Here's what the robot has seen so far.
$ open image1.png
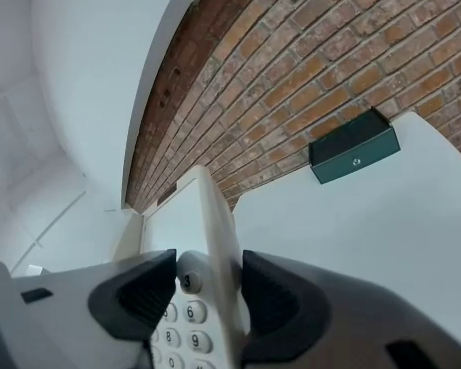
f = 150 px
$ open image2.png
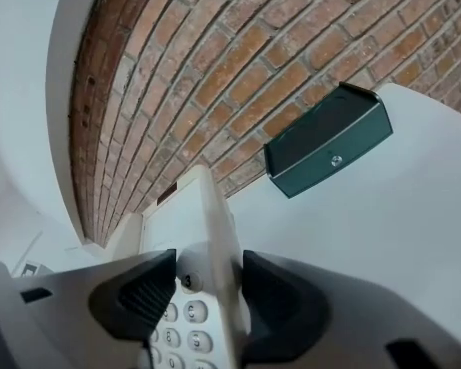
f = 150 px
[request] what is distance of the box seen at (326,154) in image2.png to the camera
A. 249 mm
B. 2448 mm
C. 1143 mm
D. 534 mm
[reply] A
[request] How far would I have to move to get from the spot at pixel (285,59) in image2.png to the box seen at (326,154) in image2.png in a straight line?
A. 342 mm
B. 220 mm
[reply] B
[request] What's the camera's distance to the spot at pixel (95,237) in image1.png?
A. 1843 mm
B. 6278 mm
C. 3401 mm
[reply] A
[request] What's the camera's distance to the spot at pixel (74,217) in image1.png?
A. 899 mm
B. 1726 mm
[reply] B
